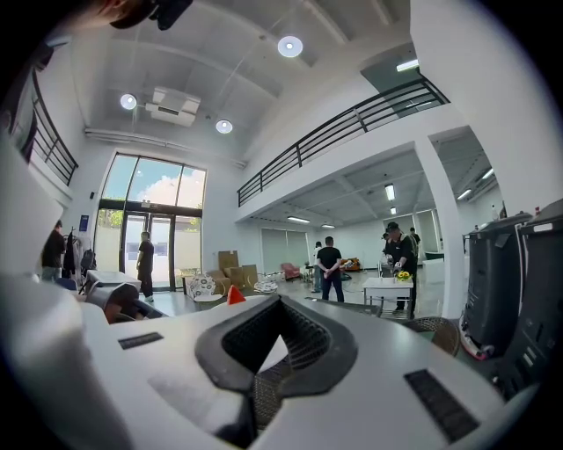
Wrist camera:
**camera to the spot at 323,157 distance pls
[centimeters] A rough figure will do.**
203 cm

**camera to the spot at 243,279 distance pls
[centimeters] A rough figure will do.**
370 cm

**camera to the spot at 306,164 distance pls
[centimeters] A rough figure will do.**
228 cm

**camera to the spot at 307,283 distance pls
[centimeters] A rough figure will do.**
456 cm

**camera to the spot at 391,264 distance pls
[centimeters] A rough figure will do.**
170 cm

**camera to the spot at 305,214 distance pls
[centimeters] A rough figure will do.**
470 cm

